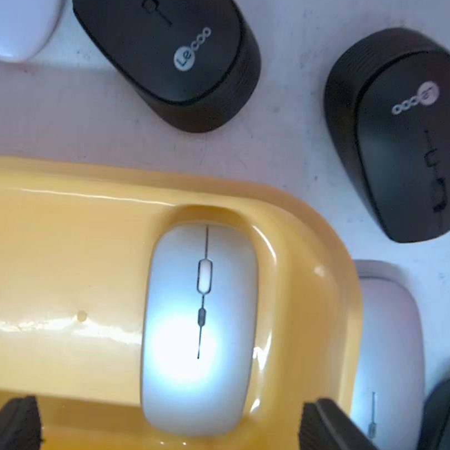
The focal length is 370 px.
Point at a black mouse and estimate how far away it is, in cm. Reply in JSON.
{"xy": [156, 11], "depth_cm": 16.5}
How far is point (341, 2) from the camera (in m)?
0.190
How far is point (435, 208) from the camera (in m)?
0.183
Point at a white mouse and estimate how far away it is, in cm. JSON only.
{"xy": [197, 356], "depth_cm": 18.7}
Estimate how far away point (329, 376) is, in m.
0.163
